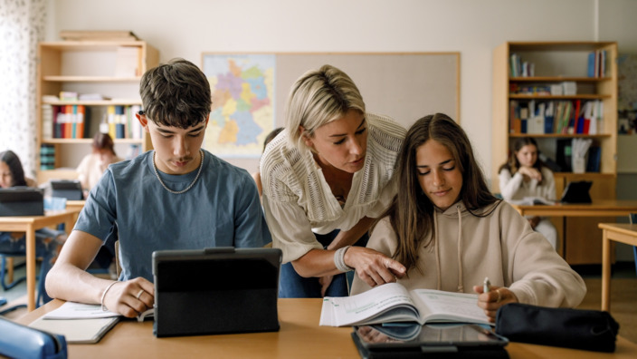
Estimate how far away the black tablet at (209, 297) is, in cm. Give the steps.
Opposite edges: (154, 292), (278, 292)
True size ≈ 24.1 cm
Size in the image = 278 - 154 = 124 px
Focal length ≈ 510 px
Depth = focal length * true size / size in the image = 510 * 24.1 / 124 = 99.1 cm
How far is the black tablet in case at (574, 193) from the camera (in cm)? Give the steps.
Opposite edges: (560, 199), (592, 199)
True size ≈ 24.3 cm
Size in the image = 592 - 560 = 32 px
Depth = focal length * true size / size in the image = 510 * 24.3 / 32 = 387.3 cm
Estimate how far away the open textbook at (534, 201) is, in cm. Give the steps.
Opposite edges: (507, 201), (554, 201)
True size ≈ 35.1 cm
Size in the image = 554 - 507 = 47 px
Depth = focal length * true size / size in the image = 510 * 35.1 / 47 = 380.9 cm
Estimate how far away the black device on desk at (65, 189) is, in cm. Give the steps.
Opposite edges: (51, 190), (83, 190)
True size ≈ 24.9 cm
Size in the image = 83 - 51 = 32 px
Depth = focal length * true size / size in the image = 510 * 24.9 / 32 = 396.8 cm
